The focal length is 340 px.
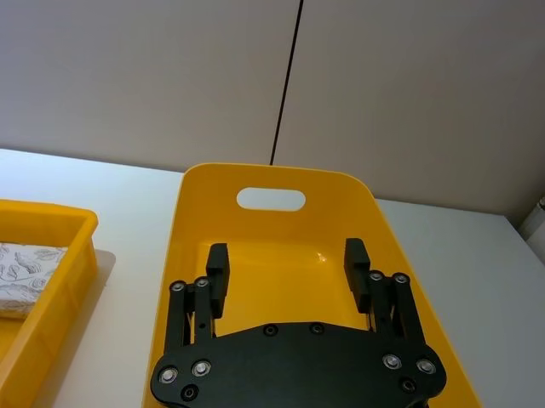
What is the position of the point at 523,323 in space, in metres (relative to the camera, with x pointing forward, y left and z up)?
(0.410, -0.309, -0.149)

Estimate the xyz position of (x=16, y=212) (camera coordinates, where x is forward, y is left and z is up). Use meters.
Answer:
(0.320, 0.249, -0.008)

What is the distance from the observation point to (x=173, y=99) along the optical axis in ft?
1.515

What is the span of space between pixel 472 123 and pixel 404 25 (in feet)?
0.602

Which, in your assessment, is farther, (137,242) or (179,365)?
(137,242)

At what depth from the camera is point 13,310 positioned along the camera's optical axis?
28.8 centimetres

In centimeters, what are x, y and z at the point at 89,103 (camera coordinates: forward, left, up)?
(46.4, 25.8, 14.1)

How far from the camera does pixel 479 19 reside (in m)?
0.389

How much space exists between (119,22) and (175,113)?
0.416ft

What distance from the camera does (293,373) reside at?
10.0 centimetres

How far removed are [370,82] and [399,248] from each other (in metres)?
0.248

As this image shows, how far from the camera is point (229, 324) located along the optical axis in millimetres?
345

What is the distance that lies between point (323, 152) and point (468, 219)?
0.280 metres

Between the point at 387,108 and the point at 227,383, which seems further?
the point at 387,108

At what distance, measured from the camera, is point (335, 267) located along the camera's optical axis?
1.382ft

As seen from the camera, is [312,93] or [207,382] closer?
[207,382]

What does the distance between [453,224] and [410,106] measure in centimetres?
21.7

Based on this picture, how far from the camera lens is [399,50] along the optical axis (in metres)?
0.417

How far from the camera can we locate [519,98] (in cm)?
45.4

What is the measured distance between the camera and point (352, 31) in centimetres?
40.4

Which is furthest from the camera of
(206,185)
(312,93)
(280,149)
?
(280,149)

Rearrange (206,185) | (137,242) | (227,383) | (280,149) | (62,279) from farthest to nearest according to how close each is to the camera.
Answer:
(280,149)
(137,242)
(206,185)
(62,279)
(227,383)

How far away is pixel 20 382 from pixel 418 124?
1.715 ft
